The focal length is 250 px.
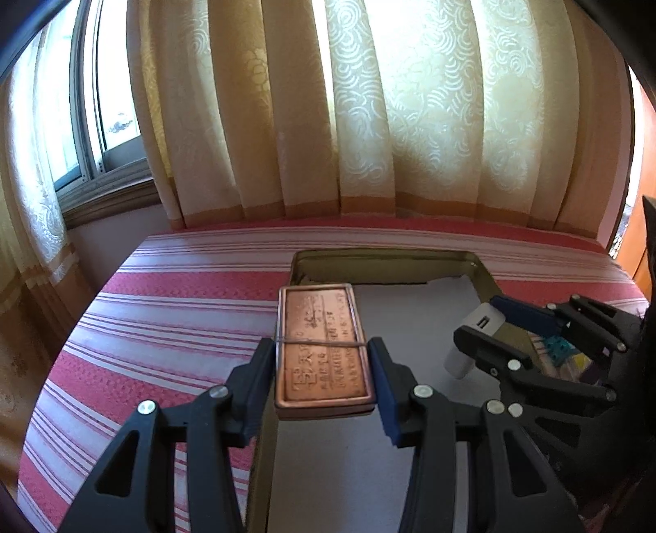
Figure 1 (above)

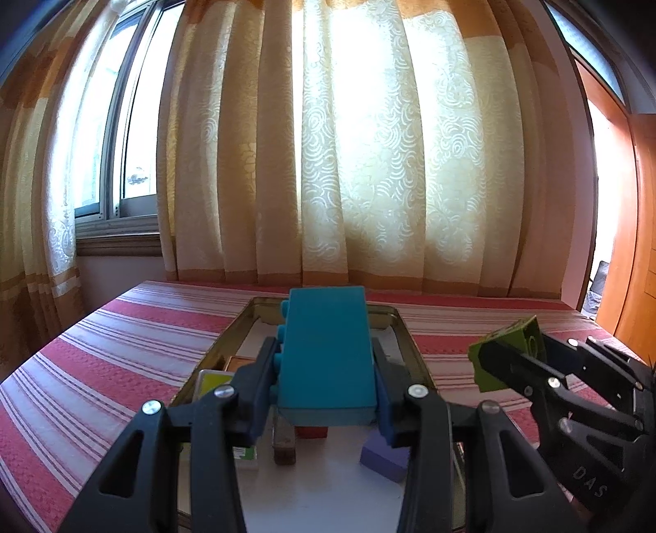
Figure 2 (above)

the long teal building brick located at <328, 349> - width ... 1.6 in
